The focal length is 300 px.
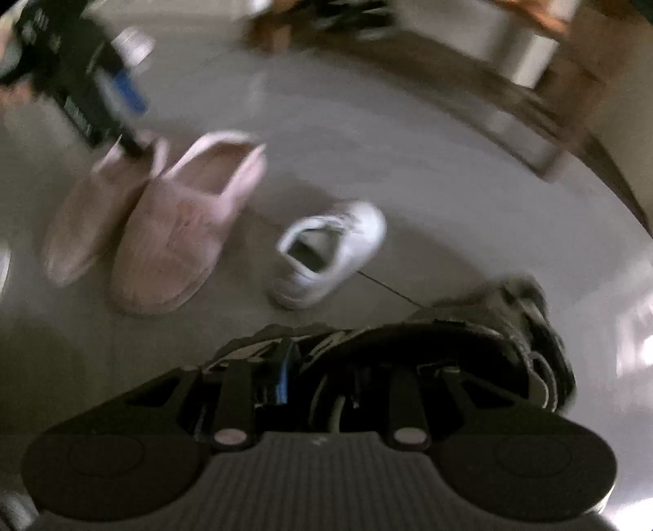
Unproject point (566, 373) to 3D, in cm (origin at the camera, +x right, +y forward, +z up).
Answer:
(21.7, 20.3, -8.6)

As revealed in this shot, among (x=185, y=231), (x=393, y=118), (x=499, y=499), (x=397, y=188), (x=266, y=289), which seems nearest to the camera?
(x=499, y=499)

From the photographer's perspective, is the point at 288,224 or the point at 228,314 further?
the point at 288,224

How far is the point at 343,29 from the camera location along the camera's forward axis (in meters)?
0.459

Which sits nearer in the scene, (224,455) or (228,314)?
(224,455)

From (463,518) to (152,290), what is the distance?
27.9 cm

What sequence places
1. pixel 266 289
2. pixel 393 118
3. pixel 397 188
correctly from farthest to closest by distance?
1. pixel 393 118
2. pixel 397 188
3. pixel 266 289

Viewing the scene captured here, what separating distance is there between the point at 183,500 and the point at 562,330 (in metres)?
0.491

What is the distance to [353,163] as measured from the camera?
40.2 centimetres

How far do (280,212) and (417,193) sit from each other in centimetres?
19.0

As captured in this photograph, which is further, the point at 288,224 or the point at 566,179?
the point at 566,179

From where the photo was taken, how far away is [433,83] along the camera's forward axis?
61.1 cm

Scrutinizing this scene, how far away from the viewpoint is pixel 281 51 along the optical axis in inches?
21.71

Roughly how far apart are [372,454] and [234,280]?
263 mm

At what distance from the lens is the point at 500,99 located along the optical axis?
487mm

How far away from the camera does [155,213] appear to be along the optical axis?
0.798 feet

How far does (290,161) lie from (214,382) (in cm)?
35.2

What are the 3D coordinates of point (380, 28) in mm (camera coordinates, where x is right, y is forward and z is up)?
(114, 466, 510)

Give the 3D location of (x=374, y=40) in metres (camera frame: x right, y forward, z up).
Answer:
(0.096, 0.462, 0.464)

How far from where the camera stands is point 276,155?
15.15 inches

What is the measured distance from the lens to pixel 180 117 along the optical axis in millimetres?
400

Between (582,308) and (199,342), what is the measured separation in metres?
0.563

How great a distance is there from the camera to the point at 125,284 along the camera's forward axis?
0.790 ft
